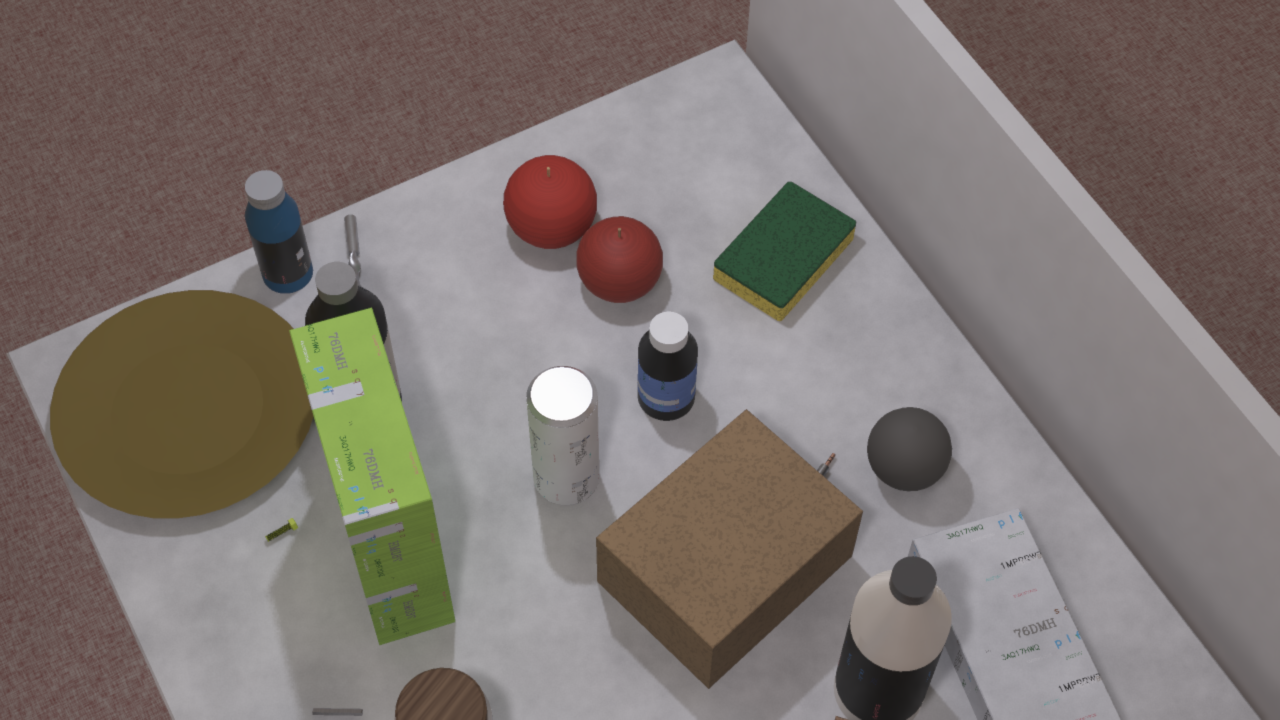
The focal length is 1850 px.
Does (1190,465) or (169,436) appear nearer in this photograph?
(1190,465)

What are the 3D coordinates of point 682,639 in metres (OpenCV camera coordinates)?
(0.031, 0.206, 1.363)

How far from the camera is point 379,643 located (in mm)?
1403

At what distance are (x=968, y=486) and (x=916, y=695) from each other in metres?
0.220

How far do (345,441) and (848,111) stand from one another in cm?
59.5

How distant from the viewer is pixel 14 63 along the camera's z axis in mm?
2895

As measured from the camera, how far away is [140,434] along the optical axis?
149.7cm

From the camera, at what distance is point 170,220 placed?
2.739 m

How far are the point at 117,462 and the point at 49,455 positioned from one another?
112.3 centimetres

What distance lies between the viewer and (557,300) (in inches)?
61.92

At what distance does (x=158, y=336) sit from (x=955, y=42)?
0.694m

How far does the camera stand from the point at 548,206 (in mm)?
1542

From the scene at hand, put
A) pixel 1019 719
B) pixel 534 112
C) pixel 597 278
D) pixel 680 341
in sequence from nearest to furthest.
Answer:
pixel 1019 719
pixel 680 341
pixel 597 278
pixel 534 112

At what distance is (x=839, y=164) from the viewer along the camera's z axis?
169.0 centimetres

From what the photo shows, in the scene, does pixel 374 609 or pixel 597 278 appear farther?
pixel 597 278

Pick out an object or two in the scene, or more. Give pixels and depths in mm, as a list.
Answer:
- can (564, 434): 1368 mm

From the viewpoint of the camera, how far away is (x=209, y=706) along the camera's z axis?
4.529 ft

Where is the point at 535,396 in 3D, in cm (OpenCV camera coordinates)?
(-7.7, 2.7, 136.8)
